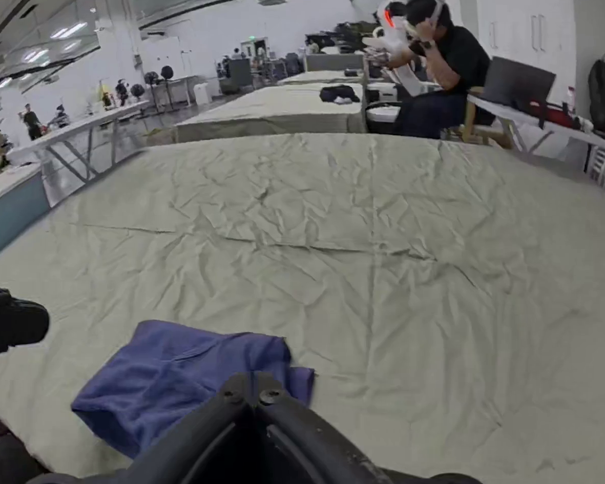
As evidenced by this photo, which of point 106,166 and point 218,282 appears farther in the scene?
point 106,166

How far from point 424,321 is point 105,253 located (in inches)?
23.54

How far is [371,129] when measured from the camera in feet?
7.288

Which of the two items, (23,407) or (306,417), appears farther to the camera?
(23,407)

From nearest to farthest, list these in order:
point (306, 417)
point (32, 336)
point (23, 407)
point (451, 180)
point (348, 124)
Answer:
1. point (306, 417)
2. point (32, 336)
3. point (23, 407)
4. point (451, 180)
5. point (348, 124)

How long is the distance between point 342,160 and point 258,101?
1515 mm

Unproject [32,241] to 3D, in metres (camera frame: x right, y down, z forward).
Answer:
(-0.750, -0.007, 0.570)

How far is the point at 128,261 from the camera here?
19.15 inches

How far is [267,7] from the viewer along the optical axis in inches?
243.21

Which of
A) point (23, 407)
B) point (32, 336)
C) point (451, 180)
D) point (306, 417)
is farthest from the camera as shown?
point (451, 180)

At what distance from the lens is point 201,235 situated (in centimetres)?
54.5

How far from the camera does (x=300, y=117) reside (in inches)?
57.61

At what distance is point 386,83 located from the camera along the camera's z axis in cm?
414.7

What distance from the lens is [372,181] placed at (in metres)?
0.706

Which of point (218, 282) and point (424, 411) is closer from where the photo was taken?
point (424, 411)

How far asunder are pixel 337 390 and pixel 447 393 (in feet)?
0.419

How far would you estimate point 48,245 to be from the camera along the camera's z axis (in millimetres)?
550

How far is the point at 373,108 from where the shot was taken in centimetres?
225.3

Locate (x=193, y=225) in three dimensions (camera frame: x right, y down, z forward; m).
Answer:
(-0.227, -0.037, 0.579)

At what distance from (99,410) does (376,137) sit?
1075mm

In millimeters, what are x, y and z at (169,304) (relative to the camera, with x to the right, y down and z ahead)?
(-199, 96, 400)

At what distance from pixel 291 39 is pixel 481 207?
8.190 metres

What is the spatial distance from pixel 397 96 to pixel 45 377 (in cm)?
481.4
